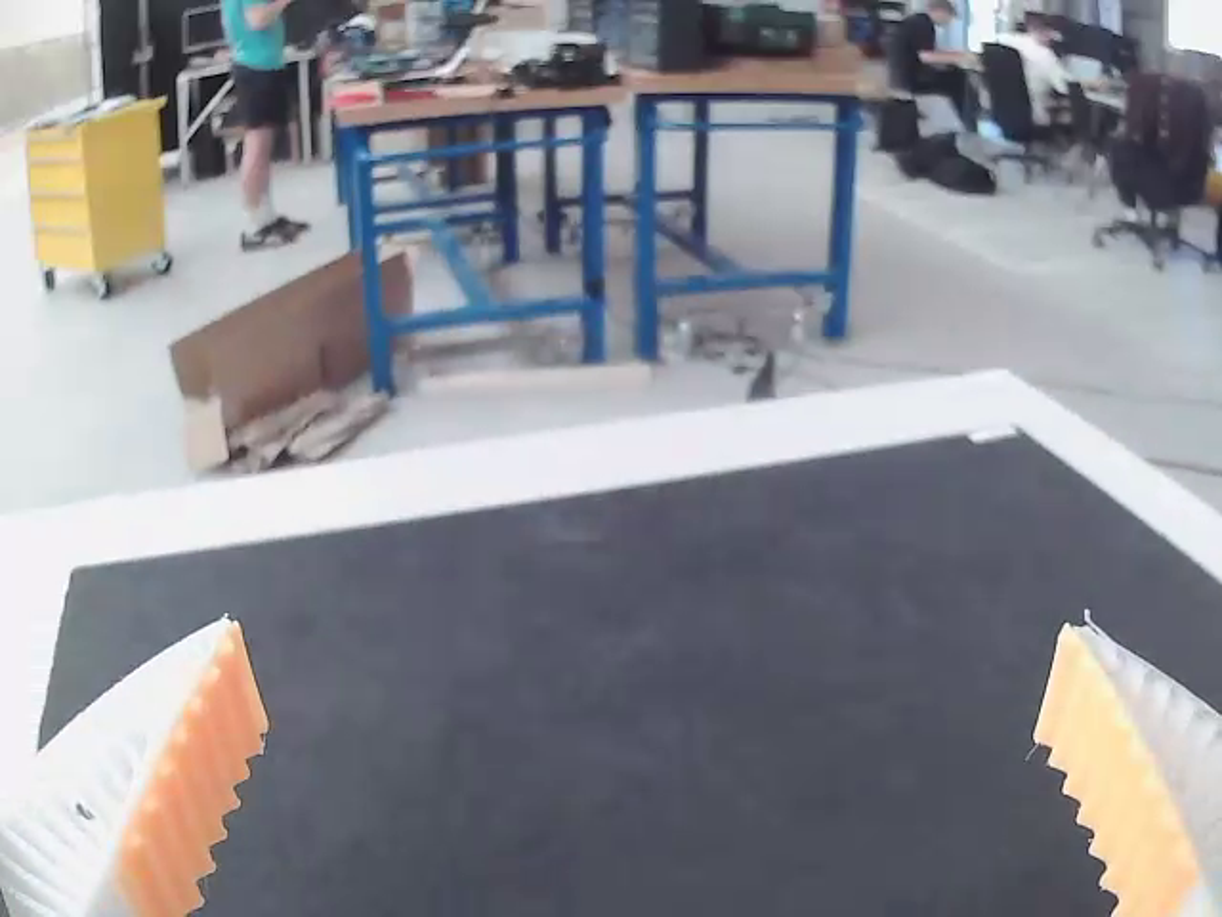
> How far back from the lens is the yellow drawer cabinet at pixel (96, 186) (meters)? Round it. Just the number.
4.01
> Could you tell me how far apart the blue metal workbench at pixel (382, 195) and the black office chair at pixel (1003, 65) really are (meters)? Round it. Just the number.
4.03
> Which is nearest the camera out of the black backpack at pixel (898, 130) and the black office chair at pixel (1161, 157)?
black office chair
